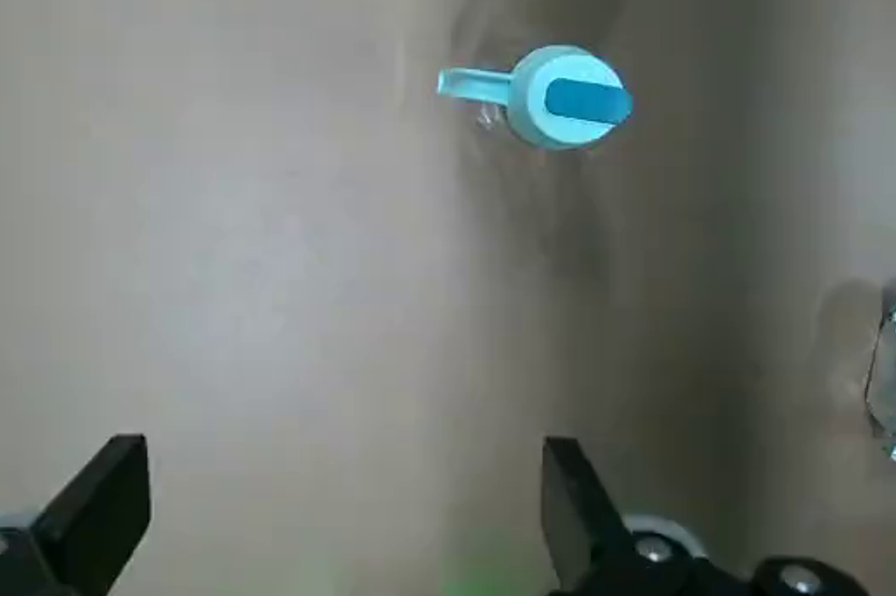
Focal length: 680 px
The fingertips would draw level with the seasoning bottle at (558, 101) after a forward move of 10.3 inches.
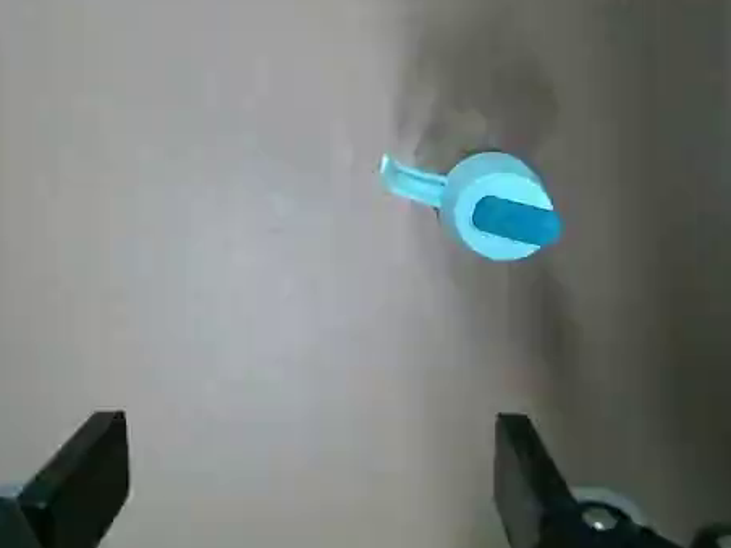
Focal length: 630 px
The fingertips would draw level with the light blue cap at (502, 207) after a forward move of 8.7 inches.
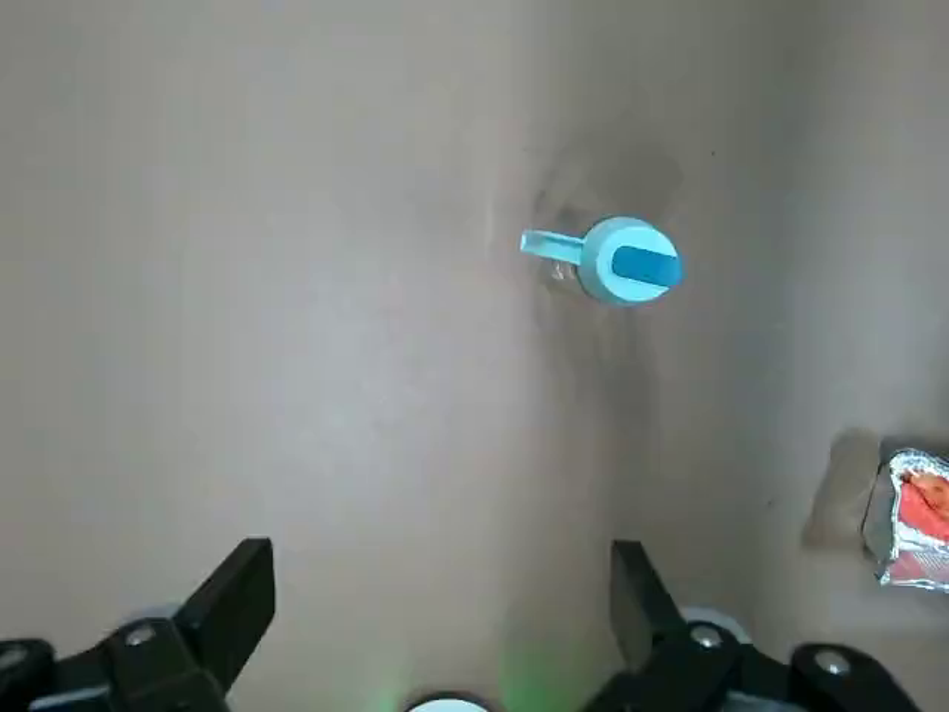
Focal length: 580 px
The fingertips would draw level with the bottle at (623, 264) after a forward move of 10.4 inches.
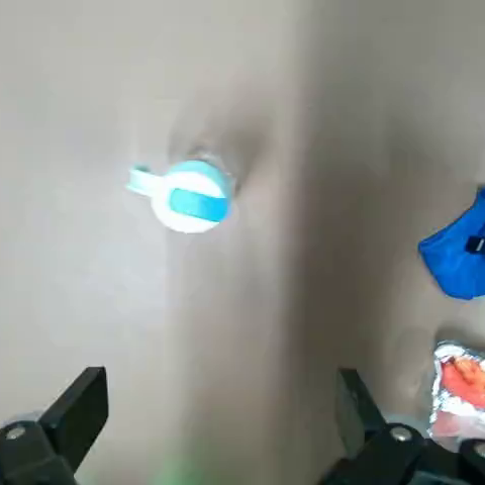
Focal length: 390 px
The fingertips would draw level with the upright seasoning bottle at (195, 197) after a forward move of 7.3 inches.
